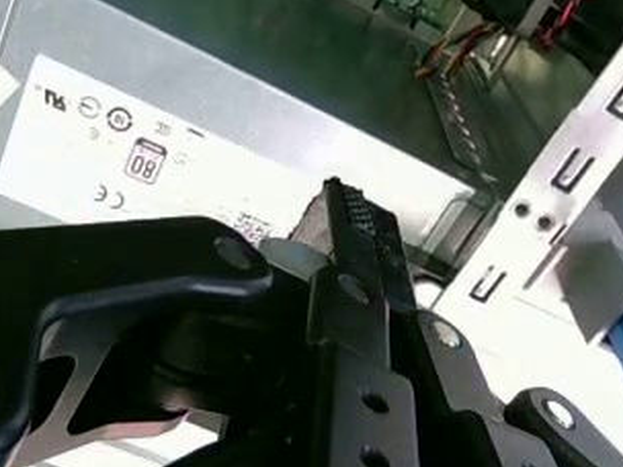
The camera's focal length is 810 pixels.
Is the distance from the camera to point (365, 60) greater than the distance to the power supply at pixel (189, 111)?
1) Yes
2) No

1

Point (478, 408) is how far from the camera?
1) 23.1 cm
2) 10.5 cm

2

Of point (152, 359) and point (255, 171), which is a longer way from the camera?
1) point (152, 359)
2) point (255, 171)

2

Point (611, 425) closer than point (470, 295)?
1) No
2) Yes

1

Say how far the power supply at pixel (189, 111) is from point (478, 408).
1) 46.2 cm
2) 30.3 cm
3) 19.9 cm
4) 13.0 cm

4

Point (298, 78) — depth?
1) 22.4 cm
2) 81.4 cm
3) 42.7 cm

1

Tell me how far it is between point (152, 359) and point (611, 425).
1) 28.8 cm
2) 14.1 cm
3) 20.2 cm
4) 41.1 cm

4

